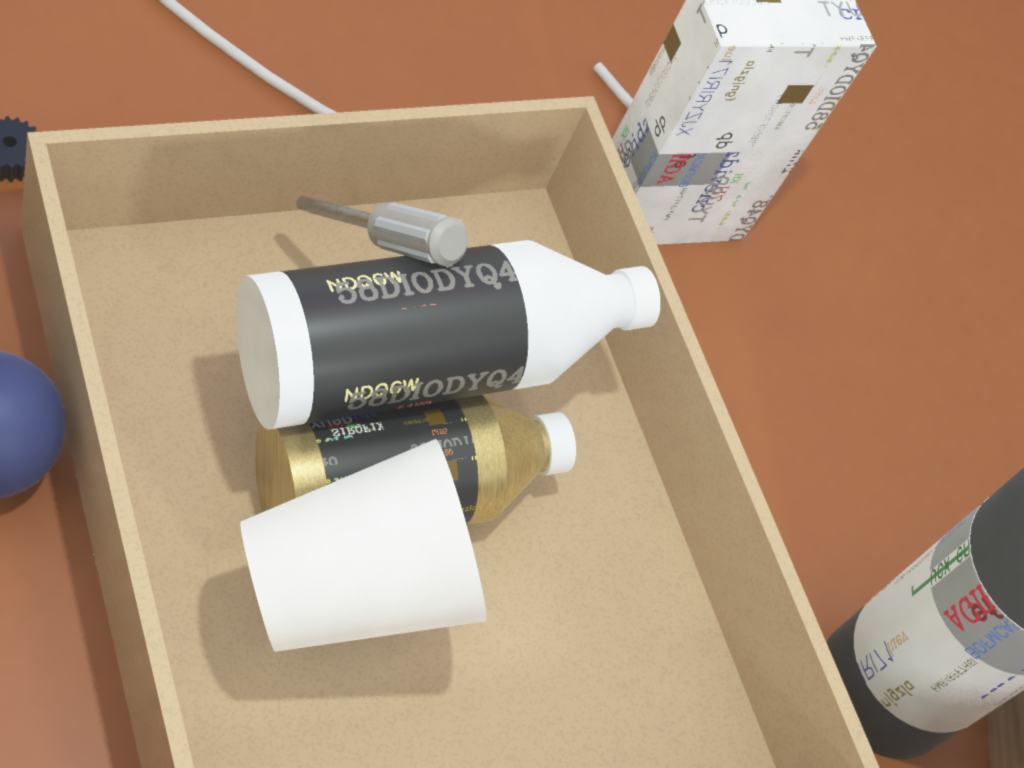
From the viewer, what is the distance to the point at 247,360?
746mm

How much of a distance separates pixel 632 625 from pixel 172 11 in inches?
17.07

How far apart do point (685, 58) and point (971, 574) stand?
29.9cm

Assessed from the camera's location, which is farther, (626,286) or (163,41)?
(163,41)

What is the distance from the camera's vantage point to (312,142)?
83.1 centimetres

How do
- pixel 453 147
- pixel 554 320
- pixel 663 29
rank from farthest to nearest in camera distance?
pixel 663 29 > pixel 453 147 > pixel 554 320

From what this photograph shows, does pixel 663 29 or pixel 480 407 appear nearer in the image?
pixel 480 407

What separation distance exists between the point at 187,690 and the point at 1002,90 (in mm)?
699

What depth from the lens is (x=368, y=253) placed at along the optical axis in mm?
878

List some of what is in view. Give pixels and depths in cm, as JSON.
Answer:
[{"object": "bottle", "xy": [425, 329], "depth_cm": 72.1}, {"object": "box", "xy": [734, 109], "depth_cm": 84.5}]

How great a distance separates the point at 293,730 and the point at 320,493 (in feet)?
0.378

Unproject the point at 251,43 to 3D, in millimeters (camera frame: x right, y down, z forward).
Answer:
(-149, -195, 935)

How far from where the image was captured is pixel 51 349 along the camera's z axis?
78.5 centimetres

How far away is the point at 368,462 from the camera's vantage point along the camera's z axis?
738mm

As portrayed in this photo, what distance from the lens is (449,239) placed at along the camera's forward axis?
72.9 centimetres

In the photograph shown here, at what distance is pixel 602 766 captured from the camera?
0.763m

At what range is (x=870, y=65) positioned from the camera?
1.082 meters

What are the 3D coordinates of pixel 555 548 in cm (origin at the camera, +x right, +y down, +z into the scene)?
(2.2, 8.2, 81.7)
